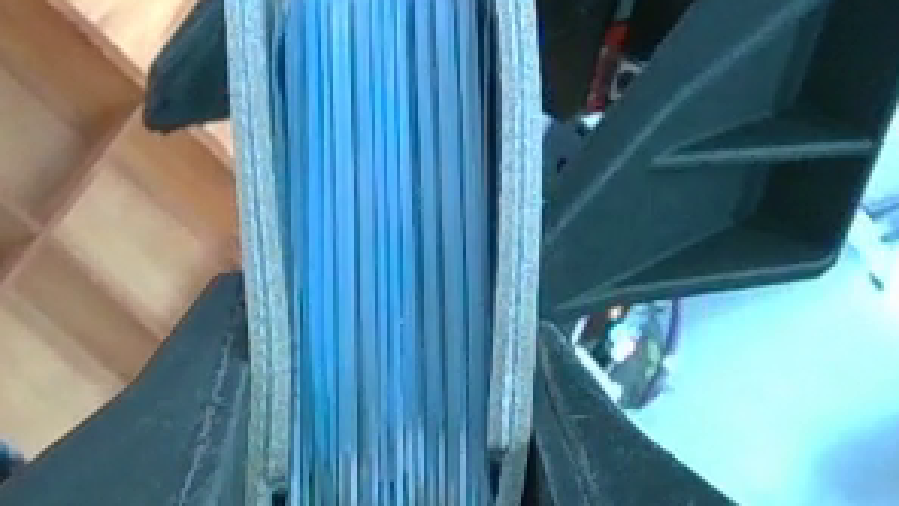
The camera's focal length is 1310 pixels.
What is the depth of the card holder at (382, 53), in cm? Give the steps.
Real size ≈ 2.6 cm
Edges: (246, 262), (537, 262)
Apparent size = 537 - 246 = 291 px
Depth = focal length * real size / apparent size = 1310 * 2.6 / 291 = 11.7 cm
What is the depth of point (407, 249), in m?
0.118
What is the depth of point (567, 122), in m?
0.260
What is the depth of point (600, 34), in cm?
25.3
